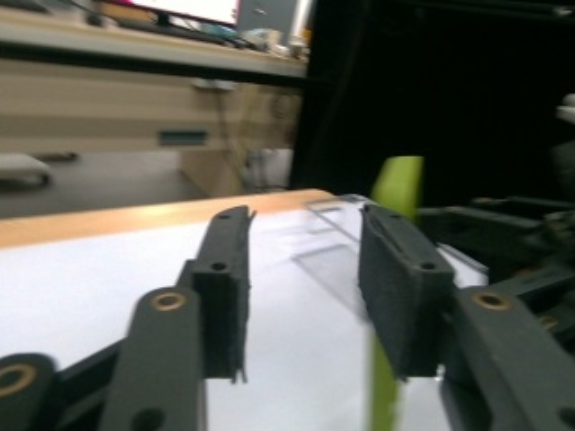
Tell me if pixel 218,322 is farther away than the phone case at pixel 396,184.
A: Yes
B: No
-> B
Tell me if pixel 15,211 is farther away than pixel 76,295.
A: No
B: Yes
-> B
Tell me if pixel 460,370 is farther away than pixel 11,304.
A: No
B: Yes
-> A
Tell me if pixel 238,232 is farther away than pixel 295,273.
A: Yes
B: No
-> B
